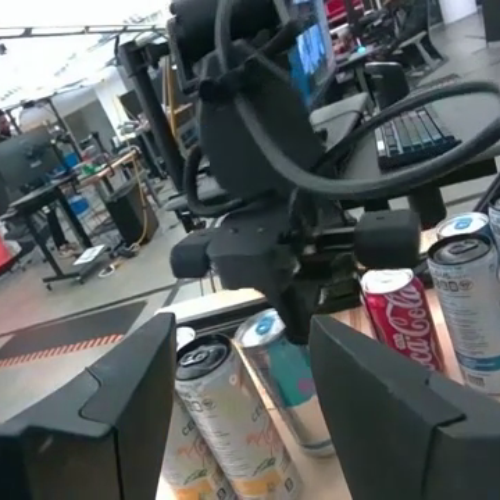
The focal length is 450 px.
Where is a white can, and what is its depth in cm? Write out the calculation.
Location: (215, 388)
Edges: (207, 441), (264, 408)
Span in pixels = √((264 - 207)² + (441 - 408)²) = 66 px
Physical span ≈ 5.1 cm
Distance from the camera = focal length · physical span / span in pixels = 450 · 5.1 / 66 = 34.8 cm
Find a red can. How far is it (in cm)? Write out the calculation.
Location: (395, 297)
Edges: (375, 330), (431, 313)
Span in pixels = √((431 - 375)² + (330 - 313)²) = 59 px
Physical span ≈ 5.8 cm
Distance from the camera = focal length · physical span / span in pixels = 450 · 5.8 / 59 = 44.2 cm
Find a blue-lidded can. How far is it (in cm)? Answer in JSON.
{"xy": [277, 360], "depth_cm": 37.8}
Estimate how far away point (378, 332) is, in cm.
48.1
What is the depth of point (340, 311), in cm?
65.5
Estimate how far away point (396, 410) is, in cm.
6.7
